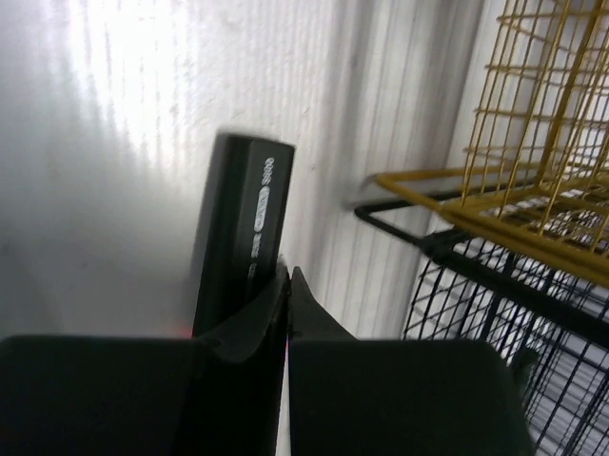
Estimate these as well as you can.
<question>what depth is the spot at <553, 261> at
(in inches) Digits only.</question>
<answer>4.2</answer>
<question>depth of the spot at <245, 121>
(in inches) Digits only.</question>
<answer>4.6</answer>
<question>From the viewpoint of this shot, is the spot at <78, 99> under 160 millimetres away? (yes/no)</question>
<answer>yes</answer>
